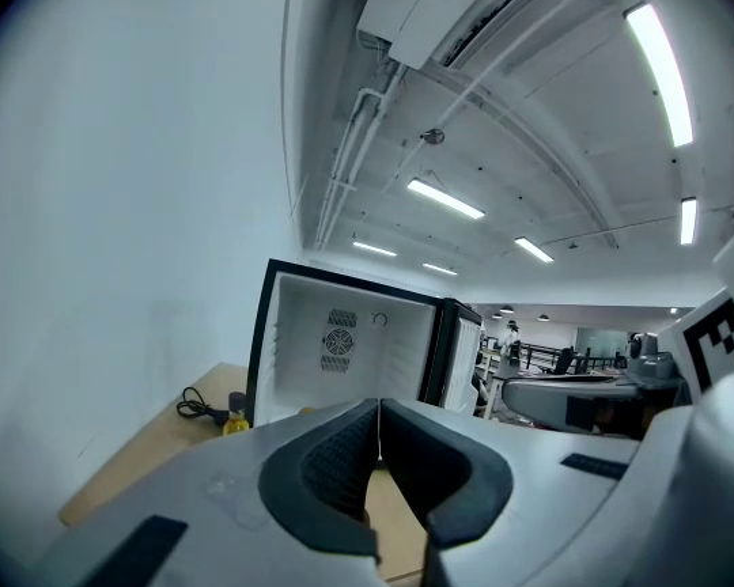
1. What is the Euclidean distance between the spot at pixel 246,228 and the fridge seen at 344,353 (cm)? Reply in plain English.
Approximately 81.5 cm.
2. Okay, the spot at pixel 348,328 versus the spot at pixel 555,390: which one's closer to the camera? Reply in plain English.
The spot at pixel 555,390 is nearer.
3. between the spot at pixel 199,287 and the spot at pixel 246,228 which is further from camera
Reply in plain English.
Looks like the spot at pixel 246,228.
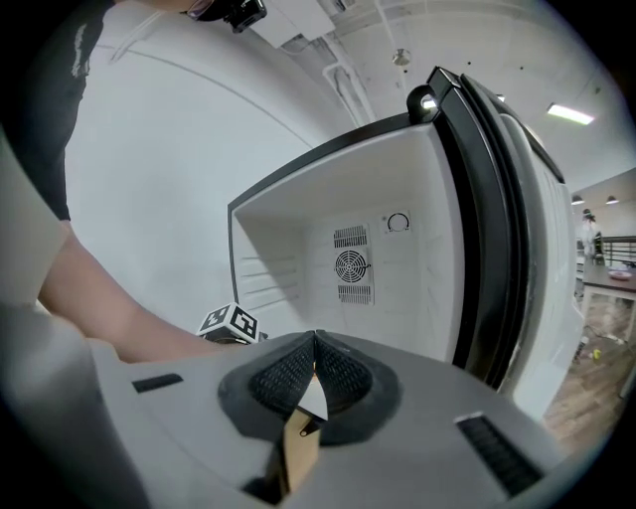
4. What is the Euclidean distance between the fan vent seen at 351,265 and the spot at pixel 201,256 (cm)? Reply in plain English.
Approximately 53.2 cm.
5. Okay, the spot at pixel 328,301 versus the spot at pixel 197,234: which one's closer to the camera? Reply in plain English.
The spot at pixel 328,301 is nearer.
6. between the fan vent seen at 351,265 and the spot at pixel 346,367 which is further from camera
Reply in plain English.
Looks like the fan vent seen at 351,265.
